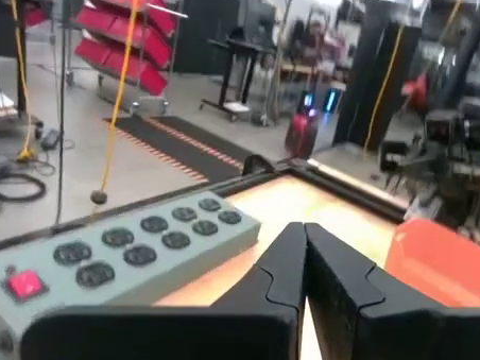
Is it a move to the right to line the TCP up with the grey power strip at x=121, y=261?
No

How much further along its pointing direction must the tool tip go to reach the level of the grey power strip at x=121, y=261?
About 0.206 metres

